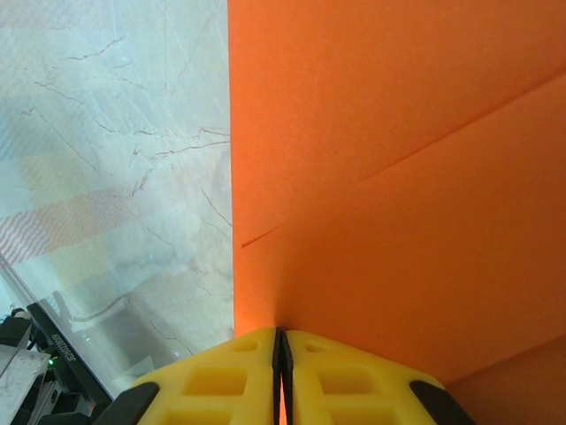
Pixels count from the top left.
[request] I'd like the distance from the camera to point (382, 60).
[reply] It's 5.1 cm away.
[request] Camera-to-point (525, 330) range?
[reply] 5.2 cm or so.
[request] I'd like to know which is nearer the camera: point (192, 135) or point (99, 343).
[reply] That's point (192, 135).
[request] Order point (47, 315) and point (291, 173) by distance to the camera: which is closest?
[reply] Point (291, 173) is nearer.
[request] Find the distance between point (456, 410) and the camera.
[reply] Somewhere near 5.3 cm.
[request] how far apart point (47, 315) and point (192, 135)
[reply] About 39.8 cm apart.
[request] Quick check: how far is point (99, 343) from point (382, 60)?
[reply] That's roughly 27.2 cm.
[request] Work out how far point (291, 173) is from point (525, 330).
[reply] Straight line: 4.7 cm.
